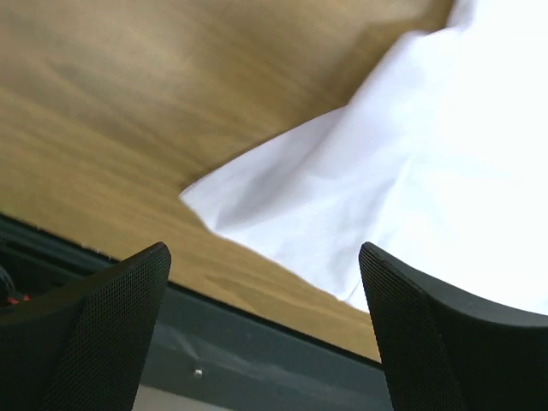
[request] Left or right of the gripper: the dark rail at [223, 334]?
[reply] left
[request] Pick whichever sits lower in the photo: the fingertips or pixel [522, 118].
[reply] the fingertips
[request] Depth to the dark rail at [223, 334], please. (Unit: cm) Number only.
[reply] 27.8
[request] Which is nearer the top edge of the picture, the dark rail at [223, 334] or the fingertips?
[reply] the fingertips
